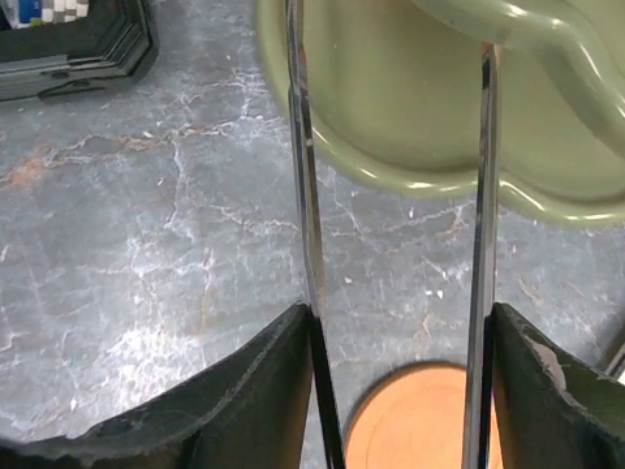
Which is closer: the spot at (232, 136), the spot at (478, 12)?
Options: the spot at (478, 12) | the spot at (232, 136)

the spot at (478, 12)

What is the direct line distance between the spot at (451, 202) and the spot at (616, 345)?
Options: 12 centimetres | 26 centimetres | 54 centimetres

12 centimetres

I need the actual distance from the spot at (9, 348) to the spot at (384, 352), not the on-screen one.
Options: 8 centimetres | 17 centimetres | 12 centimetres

17 centimetres

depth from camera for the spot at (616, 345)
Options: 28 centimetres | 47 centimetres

28 centimetres

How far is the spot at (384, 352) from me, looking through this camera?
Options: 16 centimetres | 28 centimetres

28 centimetres

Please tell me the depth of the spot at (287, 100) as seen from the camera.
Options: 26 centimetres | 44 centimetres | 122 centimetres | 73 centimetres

26 centimetres

